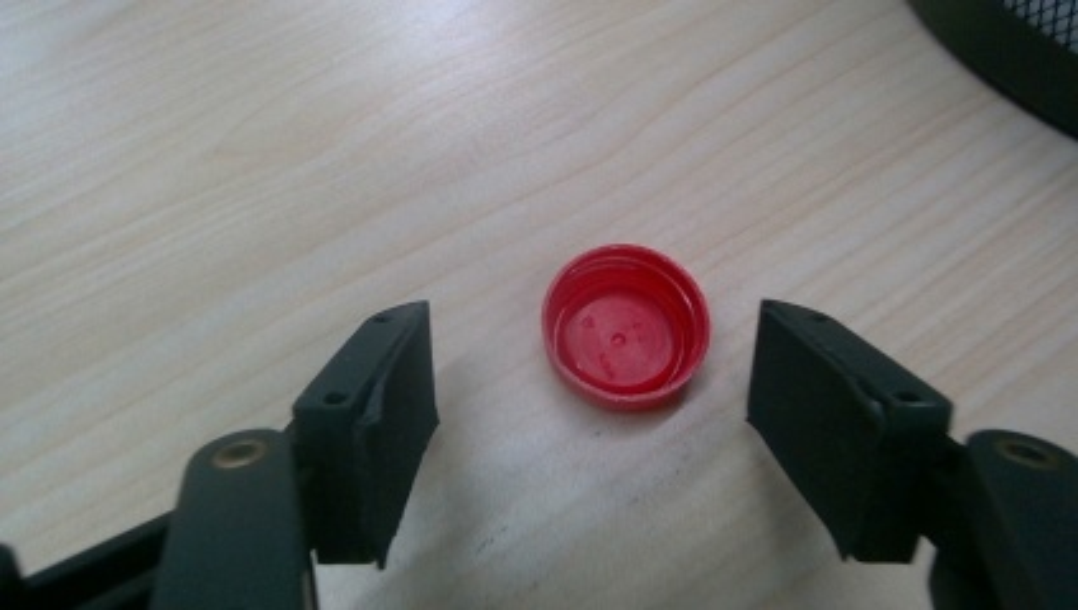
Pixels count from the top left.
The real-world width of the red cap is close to 33 mm.
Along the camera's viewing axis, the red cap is 118 mm out.
